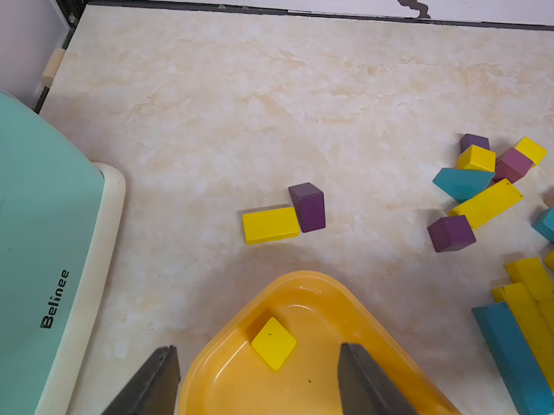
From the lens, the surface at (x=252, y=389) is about 27.0 centimeters away.
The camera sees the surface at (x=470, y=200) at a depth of 36.8 centimeters.
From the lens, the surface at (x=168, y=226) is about 32.5 centimeters away.
